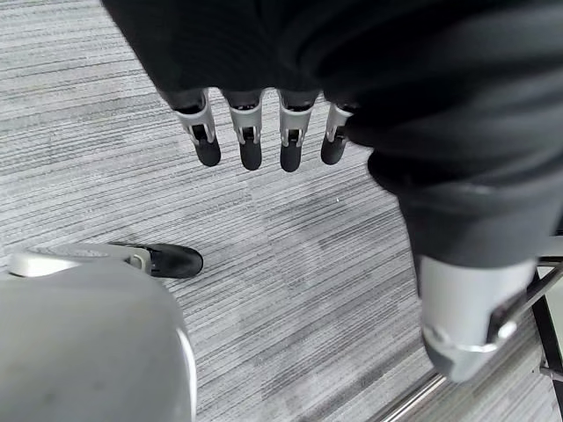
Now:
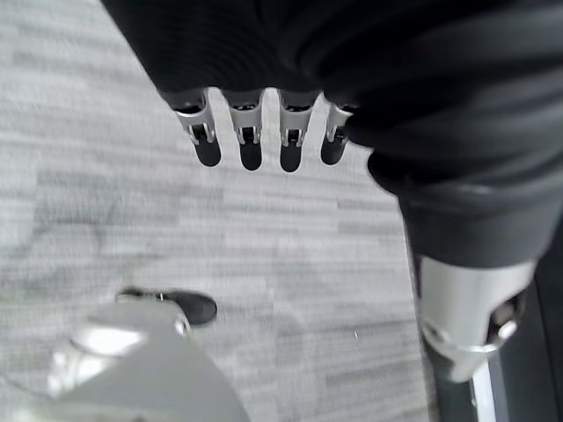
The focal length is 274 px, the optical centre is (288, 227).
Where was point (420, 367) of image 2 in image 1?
hidden
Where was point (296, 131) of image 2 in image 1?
on the gripper
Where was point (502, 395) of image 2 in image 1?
hidden
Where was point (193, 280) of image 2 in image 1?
[165, 193]
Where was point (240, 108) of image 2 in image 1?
on the gripper
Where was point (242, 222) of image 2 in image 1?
hidden
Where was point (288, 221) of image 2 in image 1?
hidden
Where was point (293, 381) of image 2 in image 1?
[296, 256]
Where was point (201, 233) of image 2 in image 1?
[153, 145]
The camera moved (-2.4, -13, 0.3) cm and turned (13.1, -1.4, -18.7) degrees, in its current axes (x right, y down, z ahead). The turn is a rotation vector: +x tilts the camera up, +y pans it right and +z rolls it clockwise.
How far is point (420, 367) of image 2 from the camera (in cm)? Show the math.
Same point in image 1: hidden, so can't triangulate
Depth by eye ≈ 77.6 cm
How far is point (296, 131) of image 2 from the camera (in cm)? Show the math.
Same point in image 1: it moves with the camera, so can't triangulate
Depth by eye ≈ 14.9 cm
